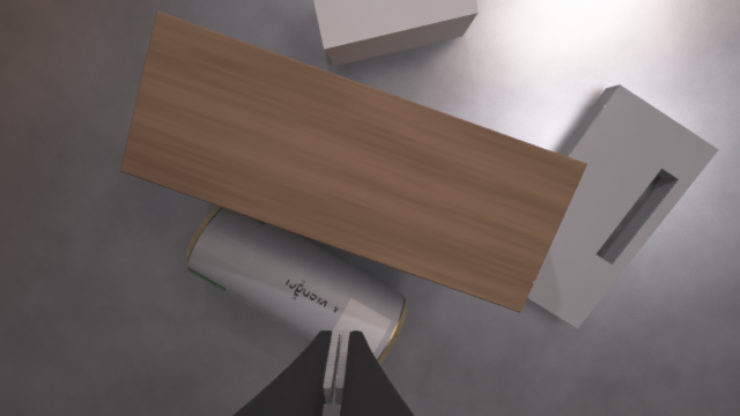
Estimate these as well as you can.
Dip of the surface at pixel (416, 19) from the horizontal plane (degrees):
0°
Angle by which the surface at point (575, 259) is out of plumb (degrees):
90°
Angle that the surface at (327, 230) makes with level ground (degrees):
0°
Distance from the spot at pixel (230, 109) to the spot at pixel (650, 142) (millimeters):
240 mm
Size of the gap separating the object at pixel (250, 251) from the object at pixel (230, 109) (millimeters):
12 mm
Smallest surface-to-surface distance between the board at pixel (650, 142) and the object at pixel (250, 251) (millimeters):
56 mm
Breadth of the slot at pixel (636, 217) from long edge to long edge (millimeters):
13 mm
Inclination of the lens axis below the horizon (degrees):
80°
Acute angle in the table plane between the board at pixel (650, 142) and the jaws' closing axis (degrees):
59°
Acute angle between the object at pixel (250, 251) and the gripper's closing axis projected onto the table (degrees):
30°
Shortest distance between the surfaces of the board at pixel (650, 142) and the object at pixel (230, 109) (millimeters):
4 mm
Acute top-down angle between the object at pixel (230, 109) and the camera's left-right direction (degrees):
19°
